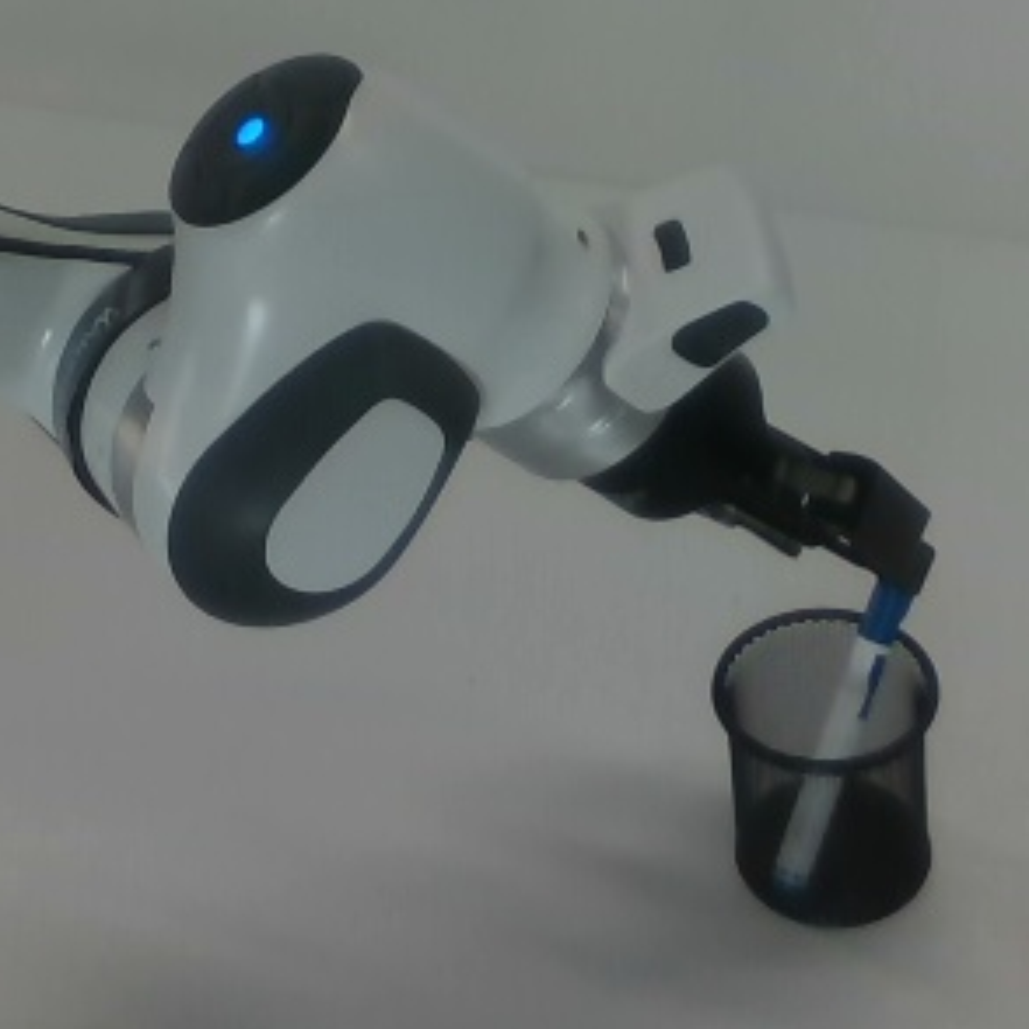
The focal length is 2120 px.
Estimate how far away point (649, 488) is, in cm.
75.6
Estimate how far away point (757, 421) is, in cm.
76.7
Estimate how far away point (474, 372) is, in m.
0.68
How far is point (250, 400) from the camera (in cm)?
64.9
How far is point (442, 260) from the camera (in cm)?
65.5
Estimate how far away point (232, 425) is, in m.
0.65
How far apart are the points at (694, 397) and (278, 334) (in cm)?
17.1
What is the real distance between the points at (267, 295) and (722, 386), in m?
0.19
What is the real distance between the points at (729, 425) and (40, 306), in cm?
24.5
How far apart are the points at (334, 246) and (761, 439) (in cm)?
20.8
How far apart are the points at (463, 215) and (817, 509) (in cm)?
23.3
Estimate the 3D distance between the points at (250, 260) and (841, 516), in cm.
25.1
